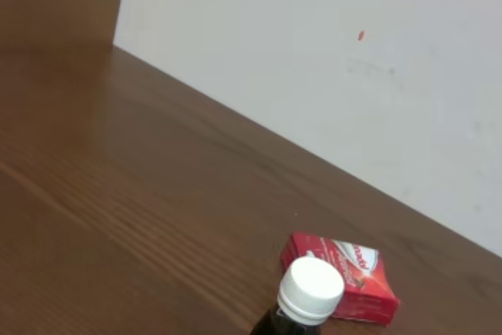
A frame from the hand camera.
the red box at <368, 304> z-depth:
37.6 centimeters
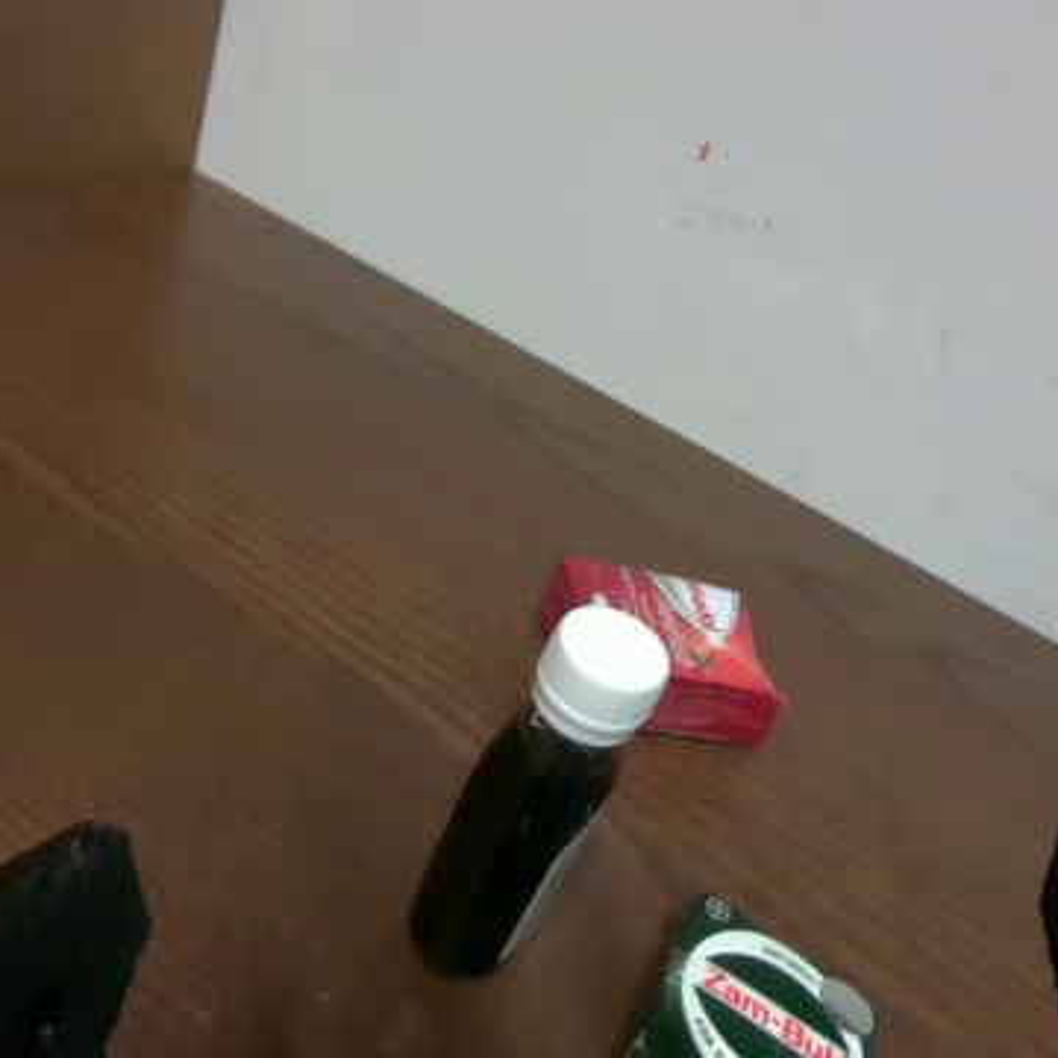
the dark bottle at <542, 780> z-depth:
22.9 centimeters
